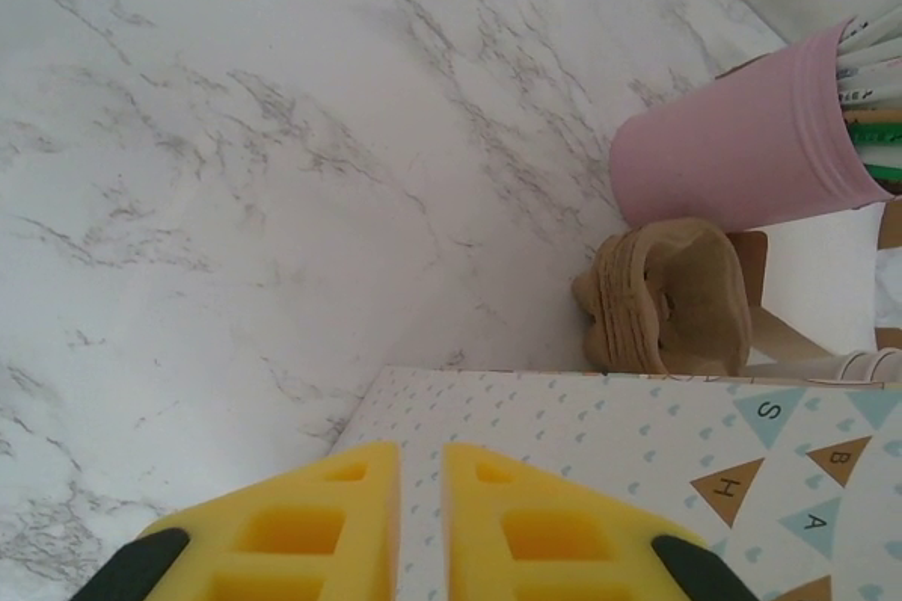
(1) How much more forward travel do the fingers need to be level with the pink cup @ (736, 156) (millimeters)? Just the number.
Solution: 287
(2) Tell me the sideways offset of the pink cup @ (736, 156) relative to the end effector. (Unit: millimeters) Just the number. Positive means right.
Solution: 189
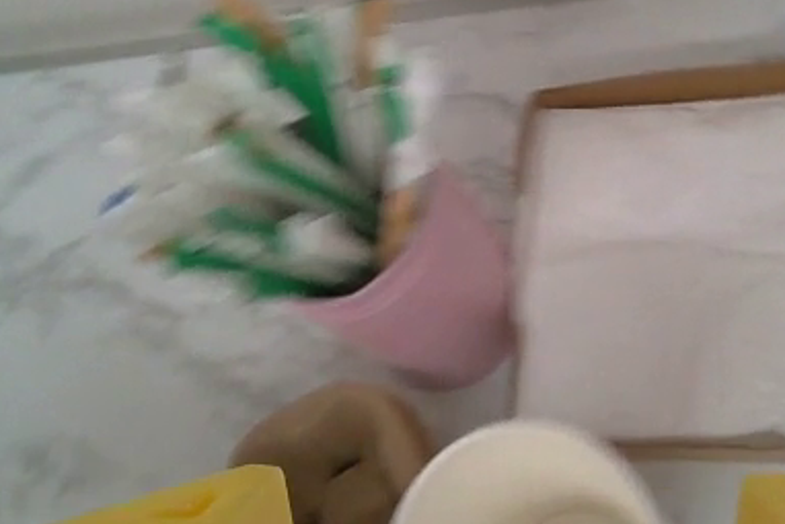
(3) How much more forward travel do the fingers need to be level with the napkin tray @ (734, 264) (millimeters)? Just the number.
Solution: 296
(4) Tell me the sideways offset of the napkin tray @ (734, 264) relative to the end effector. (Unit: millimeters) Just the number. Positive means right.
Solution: 115
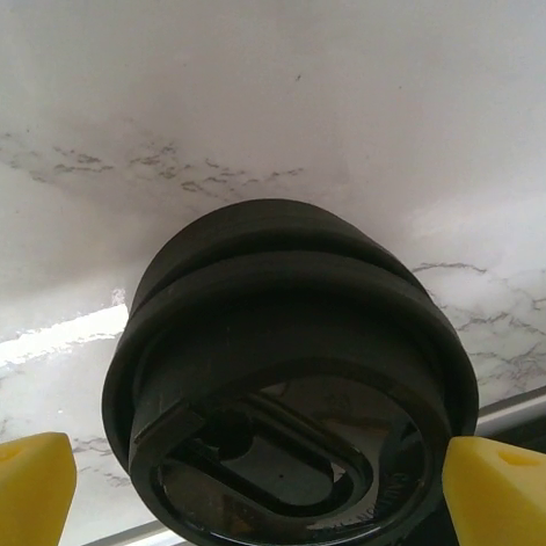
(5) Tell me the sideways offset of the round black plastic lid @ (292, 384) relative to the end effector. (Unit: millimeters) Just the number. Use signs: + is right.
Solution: 6
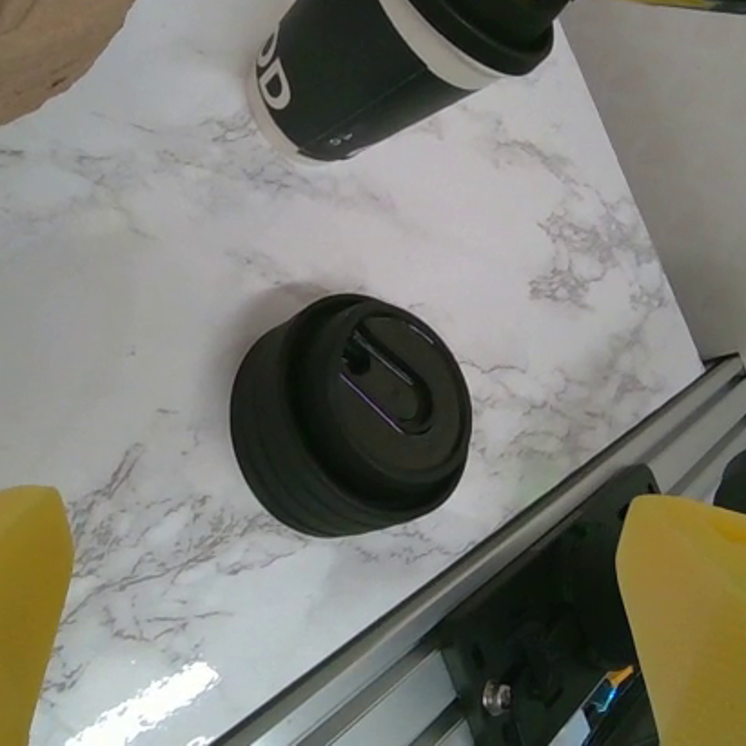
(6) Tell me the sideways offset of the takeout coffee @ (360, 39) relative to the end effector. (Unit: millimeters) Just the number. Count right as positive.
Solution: 3
